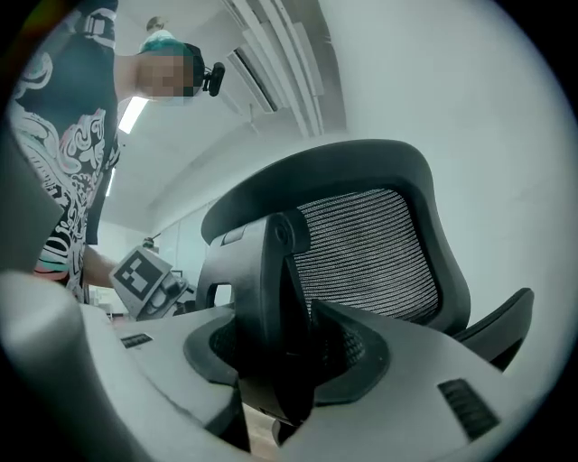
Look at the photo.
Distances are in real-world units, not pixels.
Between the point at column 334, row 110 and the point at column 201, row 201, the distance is 2.49 m.
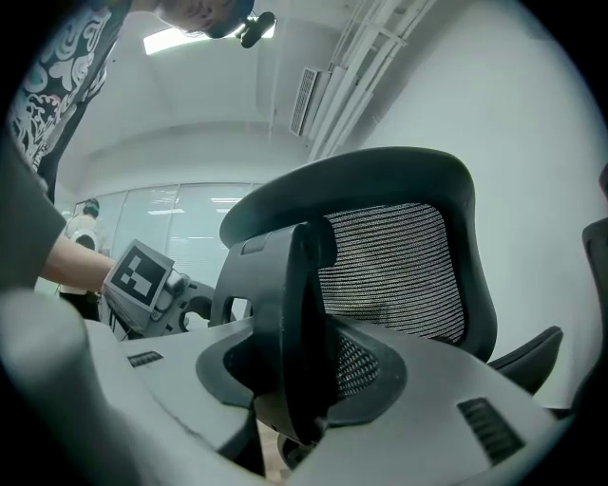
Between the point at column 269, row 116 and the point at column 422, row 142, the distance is 2.01 m.
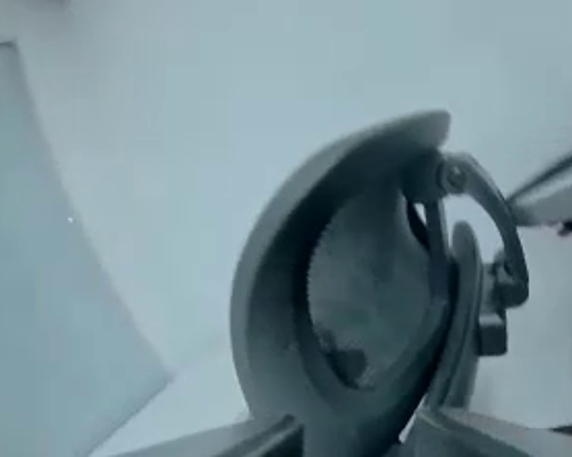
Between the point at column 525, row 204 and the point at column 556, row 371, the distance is 0.82 m.
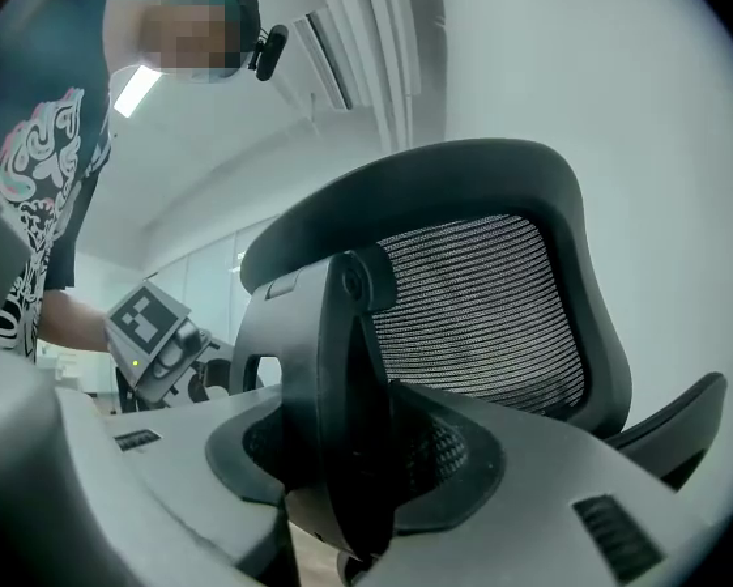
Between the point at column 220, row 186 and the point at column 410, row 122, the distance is 2.51 m.
